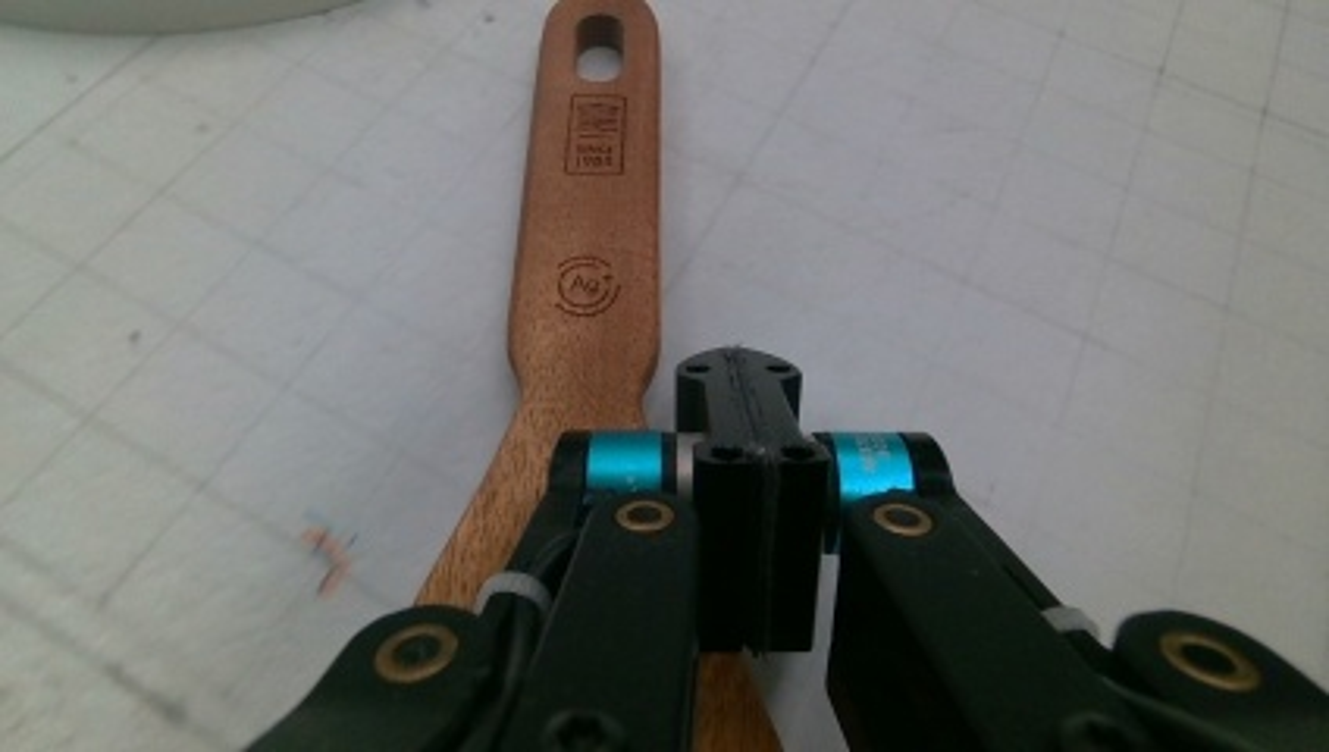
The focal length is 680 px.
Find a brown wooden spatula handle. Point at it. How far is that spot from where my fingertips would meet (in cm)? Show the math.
Where the fingertips would meet: at (722, 420), depth ≈ 11.4 cm
Brown wooden spatula handle: at (584, 318), depth ≈ 11.4 cm
Ahead = object depth − fingertip depth = 11.4 − 11.4 = 0.0 cm
Right of the fingertips ≈ -2.3 cm
Down from the fingertips ≈ -1.7 cm
Straight-line distance = √(ahead² + right² + down²) = √(0.0² + (-2.3)² + (-1.7)²) = 2.9 cm
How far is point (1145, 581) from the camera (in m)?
0.11
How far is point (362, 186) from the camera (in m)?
0.13
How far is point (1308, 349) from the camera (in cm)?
12.7
